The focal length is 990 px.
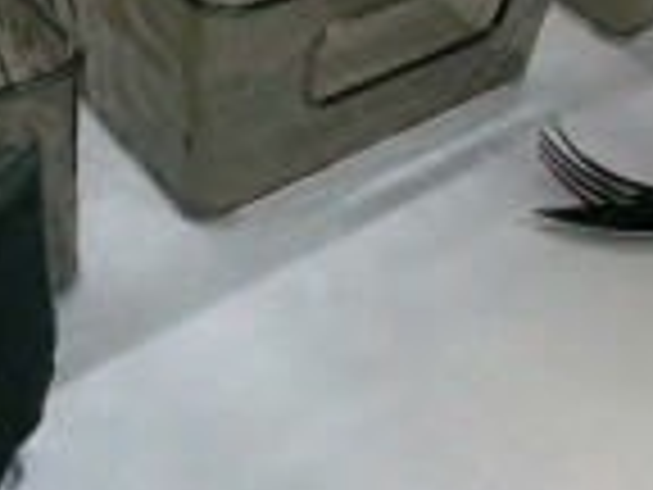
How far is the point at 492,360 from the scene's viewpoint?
0.272m

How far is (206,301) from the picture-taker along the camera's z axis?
27.3 centimetres

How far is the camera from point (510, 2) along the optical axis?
0.317m

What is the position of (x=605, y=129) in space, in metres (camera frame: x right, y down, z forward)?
(0.100, -0.042, 0.348)

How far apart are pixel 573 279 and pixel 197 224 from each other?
11.3 centimetres

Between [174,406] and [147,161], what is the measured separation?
82 mm

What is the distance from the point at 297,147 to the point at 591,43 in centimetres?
15.6

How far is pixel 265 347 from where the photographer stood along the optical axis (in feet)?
0.870

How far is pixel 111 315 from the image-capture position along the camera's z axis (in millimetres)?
265

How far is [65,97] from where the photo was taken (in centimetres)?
21.7

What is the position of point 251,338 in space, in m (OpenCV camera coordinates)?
(-0.020, 0.024, 0.267)

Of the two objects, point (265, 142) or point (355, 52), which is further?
point (355, 52)

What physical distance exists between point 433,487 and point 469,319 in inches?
2.14

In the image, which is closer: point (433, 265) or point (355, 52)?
point (433, 265)

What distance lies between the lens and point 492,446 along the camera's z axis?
0.254 metres

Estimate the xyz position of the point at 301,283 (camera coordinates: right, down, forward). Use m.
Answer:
(-0.007, 0.010, 0.281)

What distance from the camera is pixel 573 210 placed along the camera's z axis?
30.6cm

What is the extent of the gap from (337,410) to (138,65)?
0.360 ft

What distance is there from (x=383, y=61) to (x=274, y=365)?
136 mm

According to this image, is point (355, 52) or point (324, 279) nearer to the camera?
point (324, 279)

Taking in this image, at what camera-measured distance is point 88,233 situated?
0.283 m
